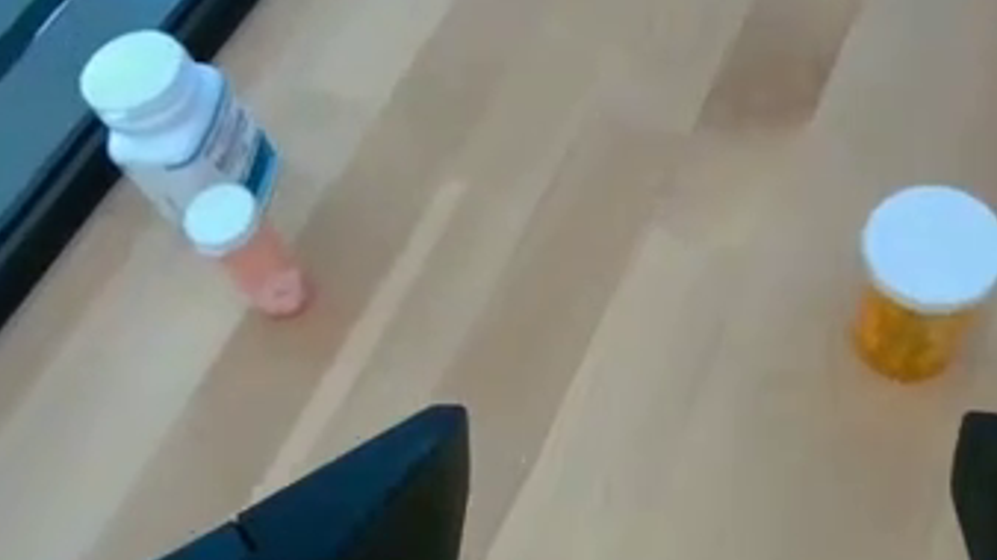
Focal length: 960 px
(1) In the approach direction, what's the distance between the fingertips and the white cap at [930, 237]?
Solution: Still 20.0 centimetres.
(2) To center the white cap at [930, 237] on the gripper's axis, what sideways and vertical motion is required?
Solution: It's 8.7 centimetres right and 3.2 centimetres down in the gripper's frame.
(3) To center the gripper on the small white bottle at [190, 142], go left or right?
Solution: Easy: left.
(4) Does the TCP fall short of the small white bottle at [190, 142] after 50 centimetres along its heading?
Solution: No.
